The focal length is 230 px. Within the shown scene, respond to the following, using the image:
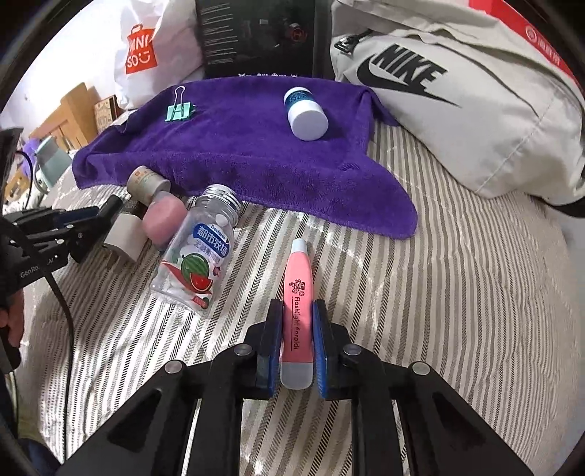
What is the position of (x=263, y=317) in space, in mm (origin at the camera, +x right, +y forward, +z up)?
(-19, 124, -39)

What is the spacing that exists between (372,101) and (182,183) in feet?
0.766

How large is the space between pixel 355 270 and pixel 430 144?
176mm

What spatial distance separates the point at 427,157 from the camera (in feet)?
0.682

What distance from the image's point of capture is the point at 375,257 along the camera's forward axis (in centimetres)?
14.3

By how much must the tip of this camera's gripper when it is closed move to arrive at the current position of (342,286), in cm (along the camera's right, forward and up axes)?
(2.6, 0.5, 1.4)

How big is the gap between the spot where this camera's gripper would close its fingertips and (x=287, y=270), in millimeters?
25

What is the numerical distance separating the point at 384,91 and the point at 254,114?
0.161 m

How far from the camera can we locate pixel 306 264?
0.426ft

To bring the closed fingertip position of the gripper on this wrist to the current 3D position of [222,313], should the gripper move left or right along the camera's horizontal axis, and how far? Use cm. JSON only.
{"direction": "left", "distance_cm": 4.6}

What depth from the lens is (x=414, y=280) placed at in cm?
13.4

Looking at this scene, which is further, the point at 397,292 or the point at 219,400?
the point at 397,292

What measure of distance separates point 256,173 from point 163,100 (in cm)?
29.9

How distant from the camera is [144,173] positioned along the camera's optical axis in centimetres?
14.7

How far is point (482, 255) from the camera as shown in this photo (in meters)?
0.144

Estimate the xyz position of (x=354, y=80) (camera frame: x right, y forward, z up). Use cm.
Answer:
(7.7, 23.4, 22.8)

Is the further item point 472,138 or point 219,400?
point 472,138

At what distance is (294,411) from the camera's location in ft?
0.314

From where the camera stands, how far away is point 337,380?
6.5 centimetres

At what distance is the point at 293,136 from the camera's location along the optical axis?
209mm

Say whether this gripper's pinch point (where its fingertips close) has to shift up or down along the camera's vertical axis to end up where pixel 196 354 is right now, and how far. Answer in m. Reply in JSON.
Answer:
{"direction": "down", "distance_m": 0.024}

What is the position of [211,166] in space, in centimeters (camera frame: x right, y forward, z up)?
(-6.2, 14.6, 6.0)

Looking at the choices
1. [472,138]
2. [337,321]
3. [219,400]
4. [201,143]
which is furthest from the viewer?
[201,143]

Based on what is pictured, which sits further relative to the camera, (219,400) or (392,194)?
(392,194)

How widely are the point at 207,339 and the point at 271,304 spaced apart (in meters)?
0.047

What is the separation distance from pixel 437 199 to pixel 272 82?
258 mm

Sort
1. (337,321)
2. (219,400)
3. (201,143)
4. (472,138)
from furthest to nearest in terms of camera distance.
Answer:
(201,143) > (472,138) > (337,321) > (219,400)
